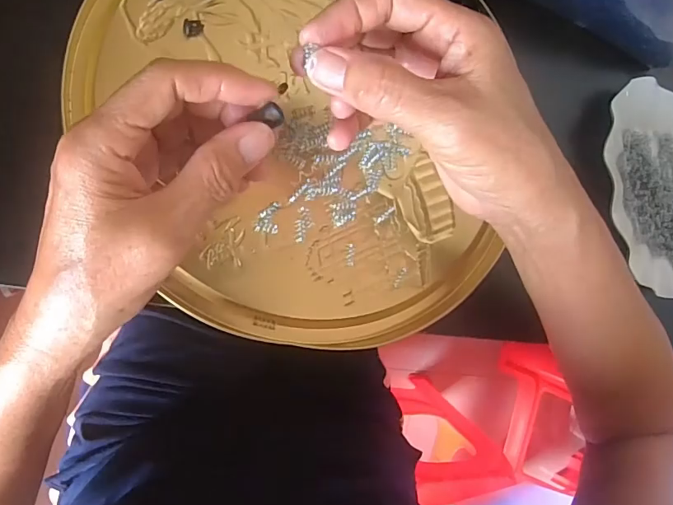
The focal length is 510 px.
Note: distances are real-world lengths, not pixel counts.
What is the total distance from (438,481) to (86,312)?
605mm

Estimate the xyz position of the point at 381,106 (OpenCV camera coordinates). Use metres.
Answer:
(0.019, -0.055, 0.189)

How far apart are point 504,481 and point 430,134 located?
67.6 centimetres

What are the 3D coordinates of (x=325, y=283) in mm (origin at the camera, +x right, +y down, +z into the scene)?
(-7, 18, 298)

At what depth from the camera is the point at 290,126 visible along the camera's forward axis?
0.290 meters

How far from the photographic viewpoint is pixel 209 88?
7.13 inches

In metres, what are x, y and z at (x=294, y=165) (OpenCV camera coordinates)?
(-0.023, -0.050, 0.290)

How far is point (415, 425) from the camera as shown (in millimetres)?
1100

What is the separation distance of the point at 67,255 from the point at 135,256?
0.027 m

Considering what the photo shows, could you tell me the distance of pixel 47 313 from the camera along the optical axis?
17.7 cm

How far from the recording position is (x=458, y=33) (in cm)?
19.3

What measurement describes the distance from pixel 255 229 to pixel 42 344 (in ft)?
0.448

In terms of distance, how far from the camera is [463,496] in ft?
2.159

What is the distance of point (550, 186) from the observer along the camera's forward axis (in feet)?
0.670

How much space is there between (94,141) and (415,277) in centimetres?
21.3

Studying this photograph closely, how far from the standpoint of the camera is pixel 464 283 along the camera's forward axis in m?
0.328

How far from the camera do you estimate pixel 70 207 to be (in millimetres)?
165

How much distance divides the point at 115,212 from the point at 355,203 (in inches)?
6.34
